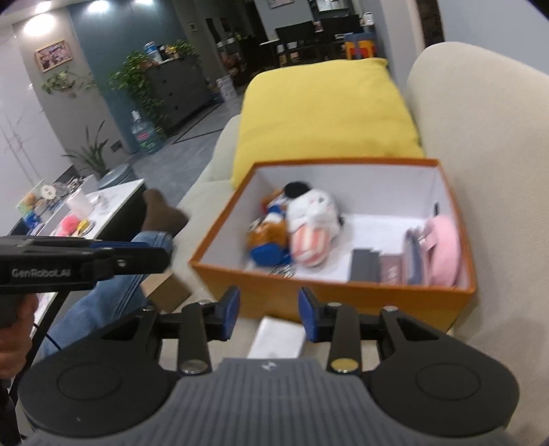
I'd like the distance from the camera to the maroon box located at (391, 270). 23.9 cm
Which sits further from the lens, point (201, 126) or the yellow cushion located at (326, 113)? point (201, 126)
Say which is nearer to the lens: the brown plush located at (268, 236) or the dark box located at (365, 266). the dark box
depth from camera for the white card located at (278, 337) 28.3 cm
Guess how far the pink pouch located at (444, 250) is from the lens. 19.7 cm
Distance from point (201, 414) to the brown plush located at (268, 236)? 32.5 cm
Give the depth of point (120, 53) relative to the camera. 210.2 cm
Based on this photo, what's the distance between the dark box located at (365, 266) and the white card located at (278, 337)? 12.9 cm
